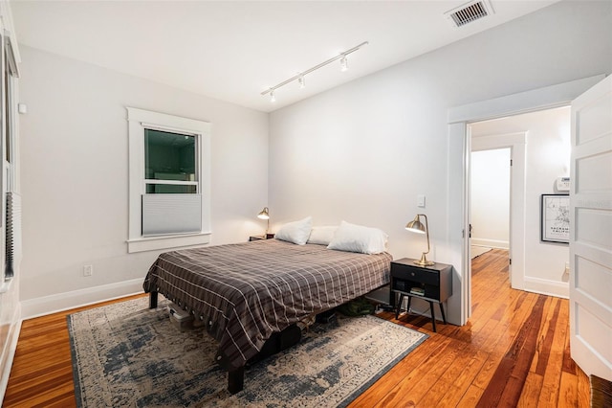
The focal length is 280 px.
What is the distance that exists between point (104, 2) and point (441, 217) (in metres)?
3.60

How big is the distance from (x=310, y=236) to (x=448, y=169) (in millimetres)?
1905

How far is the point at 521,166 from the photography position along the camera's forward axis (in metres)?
3.91

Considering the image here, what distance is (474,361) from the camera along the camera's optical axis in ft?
7.04

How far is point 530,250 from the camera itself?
383 cm

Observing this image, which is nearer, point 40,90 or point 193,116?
point 40,90

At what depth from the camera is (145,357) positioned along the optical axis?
7.13 feet

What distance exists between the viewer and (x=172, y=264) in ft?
8.79

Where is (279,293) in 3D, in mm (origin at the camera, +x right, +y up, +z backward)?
(-195, -664, -2066)

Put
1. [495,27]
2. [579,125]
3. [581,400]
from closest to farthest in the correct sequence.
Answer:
[581,400] < [579,125] < [495,27]

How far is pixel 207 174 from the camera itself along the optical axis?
14.2 ft

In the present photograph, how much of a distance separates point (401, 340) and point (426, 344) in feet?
0.70

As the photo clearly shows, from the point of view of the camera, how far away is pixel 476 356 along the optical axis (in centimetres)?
221

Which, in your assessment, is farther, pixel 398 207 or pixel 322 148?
pixel 322 148

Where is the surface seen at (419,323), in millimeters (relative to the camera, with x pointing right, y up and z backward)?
(1149, -1208, -2822)

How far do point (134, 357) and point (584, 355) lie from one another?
3.32m

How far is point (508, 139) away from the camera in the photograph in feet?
13.1

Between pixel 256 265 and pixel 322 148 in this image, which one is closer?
pixel 256 265

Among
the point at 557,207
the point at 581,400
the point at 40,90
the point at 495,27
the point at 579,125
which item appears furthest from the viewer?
the point at 557,207

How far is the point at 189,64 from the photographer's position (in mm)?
3314

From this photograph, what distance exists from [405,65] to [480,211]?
5.65 meters

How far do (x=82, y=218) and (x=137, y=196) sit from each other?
0.62 meters

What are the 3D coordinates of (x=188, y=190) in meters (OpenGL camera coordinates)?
(-1.78, 0.21, -4.23)
